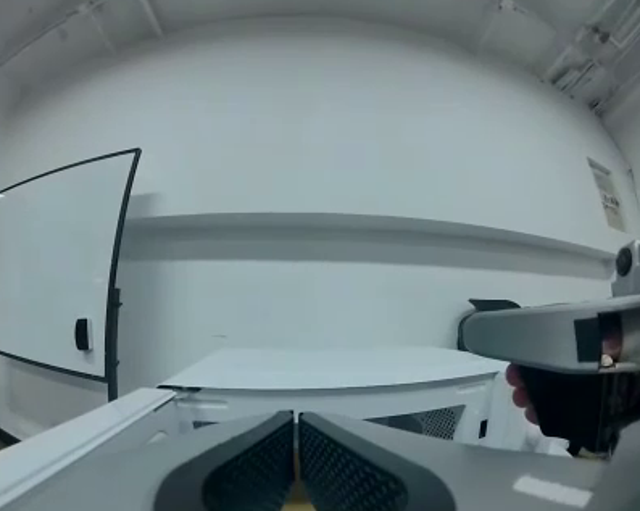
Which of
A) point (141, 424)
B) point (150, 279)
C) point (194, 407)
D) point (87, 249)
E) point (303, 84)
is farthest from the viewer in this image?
point (303, 84)

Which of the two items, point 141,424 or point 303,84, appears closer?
point 141,424

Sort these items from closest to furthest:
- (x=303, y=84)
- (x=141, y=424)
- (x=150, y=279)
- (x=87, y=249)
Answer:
(x=141, y=424) → (x=87, y=249) → (x=150, y=279) → (x=303, y=84)

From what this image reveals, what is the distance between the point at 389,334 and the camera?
100.9cm

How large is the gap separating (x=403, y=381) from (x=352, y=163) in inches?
39.78

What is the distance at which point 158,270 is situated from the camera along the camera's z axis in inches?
39.50

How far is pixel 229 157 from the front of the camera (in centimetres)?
103.9

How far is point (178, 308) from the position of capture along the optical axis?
3.164ft

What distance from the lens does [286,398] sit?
0.608 feet

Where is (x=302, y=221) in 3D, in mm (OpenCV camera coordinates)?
(-75, -147, 1053)

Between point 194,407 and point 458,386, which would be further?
point 458,386

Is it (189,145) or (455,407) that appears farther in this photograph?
(189,145)

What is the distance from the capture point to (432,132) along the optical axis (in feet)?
3.833

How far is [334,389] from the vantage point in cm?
19.4

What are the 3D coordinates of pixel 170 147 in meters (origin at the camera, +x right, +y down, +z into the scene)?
(-0.715, -0.554, 1.041)

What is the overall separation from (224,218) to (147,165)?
0.515 m

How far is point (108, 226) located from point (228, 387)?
0.926 m

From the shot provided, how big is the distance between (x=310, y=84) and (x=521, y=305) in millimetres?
1612

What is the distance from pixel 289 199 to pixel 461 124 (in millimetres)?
1059

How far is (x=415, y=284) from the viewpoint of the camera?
1.079 m

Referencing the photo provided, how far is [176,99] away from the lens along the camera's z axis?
1.136 m

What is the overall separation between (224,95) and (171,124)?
0.315 metres

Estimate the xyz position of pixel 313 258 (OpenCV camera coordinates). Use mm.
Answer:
(-28, 13, 1073)
